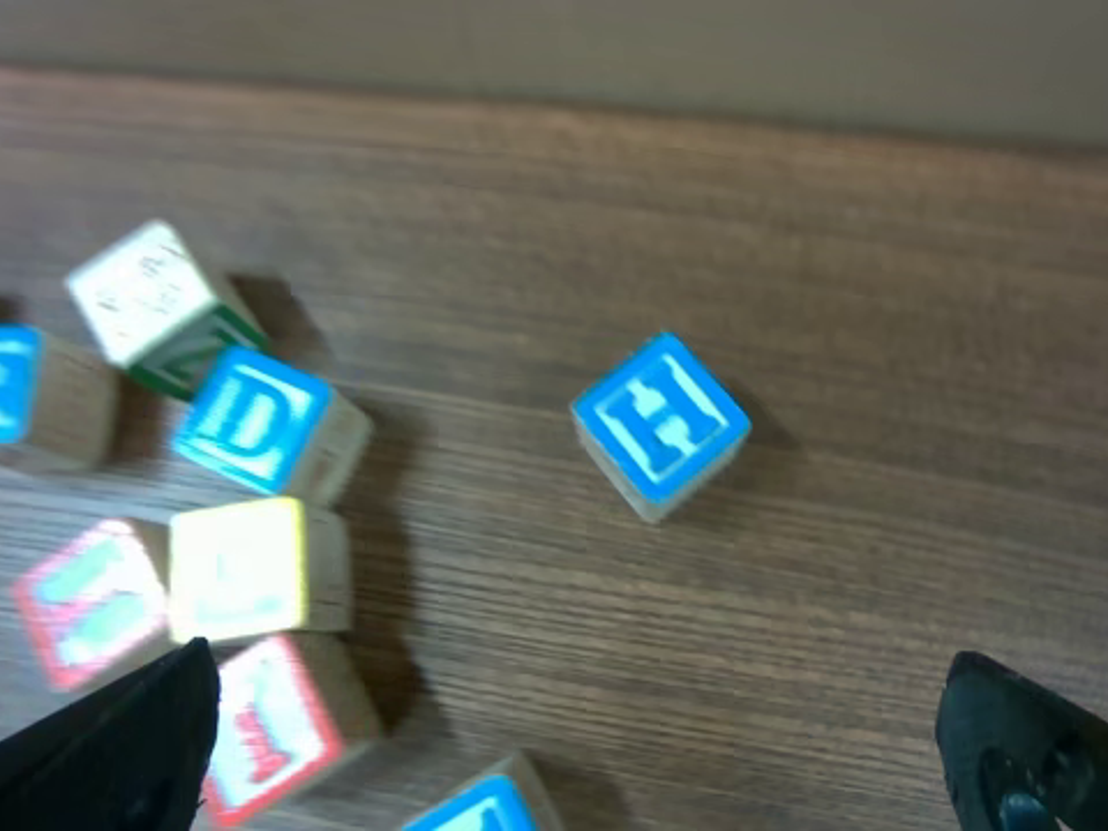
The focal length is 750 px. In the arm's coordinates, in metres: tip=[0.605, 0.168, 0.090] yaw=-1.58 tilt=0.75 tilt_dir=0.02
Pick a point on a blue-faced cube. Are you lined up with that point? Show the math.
Blue-faced cube: pixel (661, 418)
Going straight down, the gripper lands at: (592, 677)
Error right in the image ≈ 0.016 m
Error up in the image ≈ 0.056 m
Image right, in the arm's axes = (cos(yaw), sin(yaw)) = (cos(-1.58), sin(-1.58)) = (-0.009, -1.000)
Image up, in the arm's axes = (-sin(yaw), cos(yaw)) = (1.000, -0.009)
Move = error right × image right + error up × image up = 0.016 × (-0.009, -1.000) + 0.056 × (1.000, -0.009) = (0.056, -0.017) m
New position = tip + move = (0.605, 0.168) + (0.056, -0.017) = (0.661, 0.151) m
Distance to move = √(0.056² + (-0.017)²) = 0.059 m
Lined up (within 0.02 m)? 0.059 ≥ 0.02, so no
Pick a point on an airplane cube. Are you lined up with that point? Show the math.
Airplane cube: pixel (167, 315)
Going straight down, the gripper lands at: (592, 677)
Error right in the image ≈ -0.106 m
Error up in the image ≈ 0.085 m
Image right, in the arm's axes = (cos(yaw), sin(yaw)) = (cos(-1.58), sin(-1.58)) = (-0.009, -1.000)
Image up, in the arm's axes = (-sin(yaw), cos(yaw)) = (1.000, -0.009)
Move = error right × image right + error up × image up = -0.106 × (-0.009, -1.000) + 0.085 × (1.000, -0.009) = (0.086, 0.105) m
New position = tip + move = (0.605, 0.168) + (0.086, 0.105) = (0.691, 0.273) m
Distance to move = √(0.086² + 0.105²) = 0.136 m
Lined up (within 0.02 m)? 0.136 ≥ 0.02, so no
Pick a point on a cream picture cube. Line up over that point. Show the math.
Cream picture cube: pixel (259, 552)
Going straight down, the gripper lands at: (592, 677)
Error right in the image ≈ -0.073 m
Error up in the image ≈ 0.026 m
Image right, in the arm's axes = (cos(yaw), sin(yaw)) = (cos(-1.58), sin(-1.58)) = (-0.009, -1.000)
Image up, in the arm's axes = (-sin(yaw), cos(yaw)) = (1.000, -0.009)
Move = error right × image right + error up × image up = -0.073 × (-0.009, -1.000) + 0.026 × (1.000, -0.009) = (0.027, 0.073) m
New position = tip + move = (0.605, 0.168) + (0.027, 0.073) = (0.632, 0.241) m
Distance to move = √(0.027² + 0.073²) = 0.078 m
Already lined up (within 0.02 m)? 0.078 ≥ 0.02, so no
